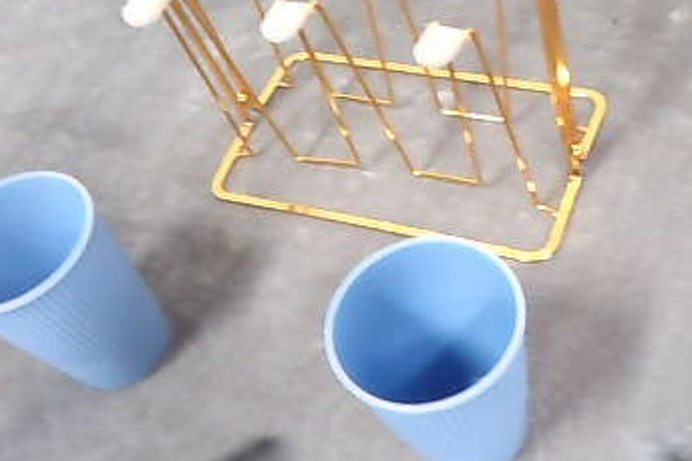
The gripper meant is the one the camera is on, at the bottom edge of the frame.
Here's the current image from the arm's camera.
Find the left/right offset of the blue cup at (27, 260) relative to the tips of the gripper. 0.237 m left
If the gripper moves 0.7 m in the direction it points, is it still short of the blue cup at (27, 260), or not? No
